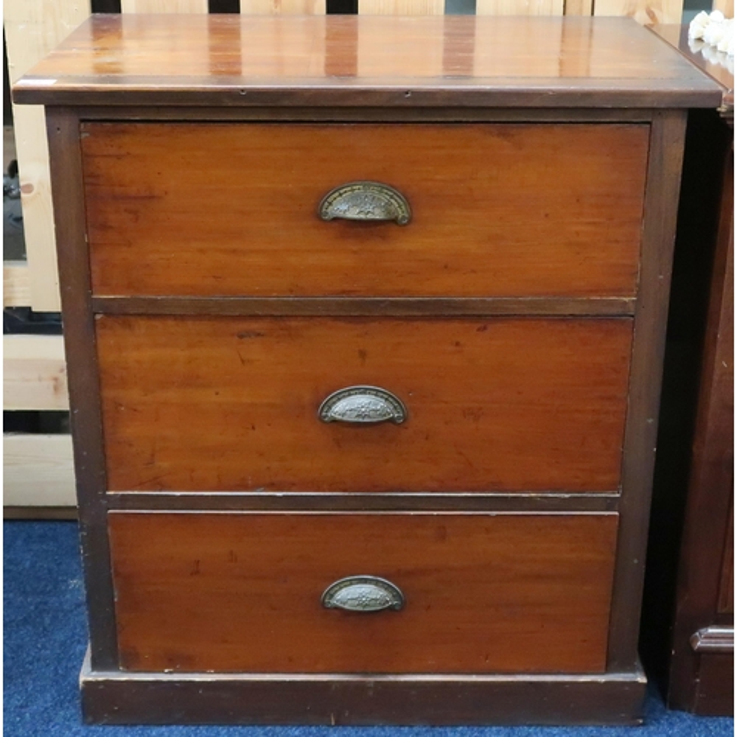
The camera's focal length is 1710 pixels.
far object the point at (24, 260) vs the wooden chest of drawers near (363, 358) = The point at (24, 260)
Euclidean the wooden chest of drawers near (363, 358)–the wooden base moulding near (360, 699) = 0.44 m
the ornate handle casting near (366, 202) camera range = 1.81 m
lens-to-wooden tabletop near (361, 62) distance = 1.87 m
